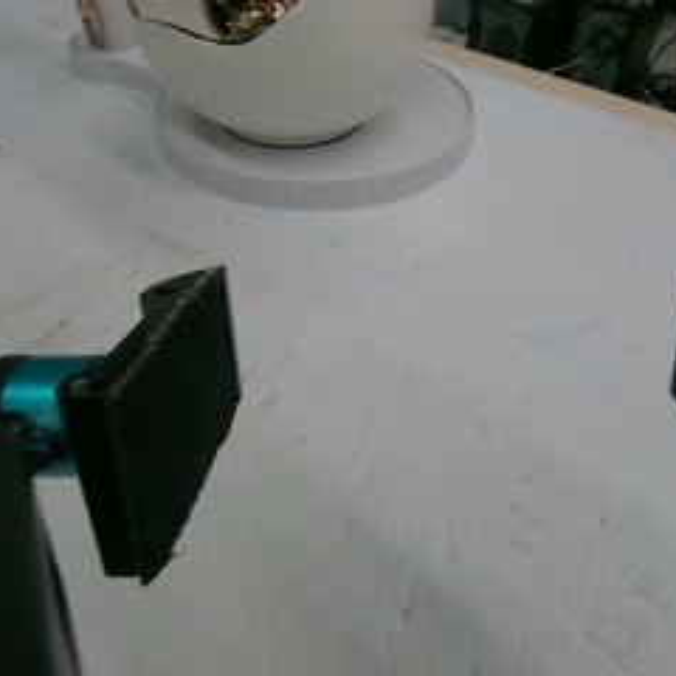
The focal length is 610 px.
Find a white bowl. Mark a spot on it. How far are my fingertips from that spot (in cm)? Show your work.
Where the fingertips would meet: at (455, 384), depth ≈ 11.2 cm
White bowl: at (291, 88), depth ≈ 24.5 cm
Ahead = object depth - fingertip depth = 24.5 - 11.2 = 13.3 cm
Right of the fingertips ≈ -5.5 cm
Down from the fingertips ≈ -10.9 cm
Straight-line distance = sqrt(ahead^2 + right^2 + down^2) = sqrt(13.3^2 + (-5.5)^2 + (-10.9)^2) = 18.1 cm
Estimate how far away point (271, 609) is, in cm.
15.4
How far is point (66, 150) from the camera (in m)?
0.296
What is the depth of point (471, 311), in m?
0.236
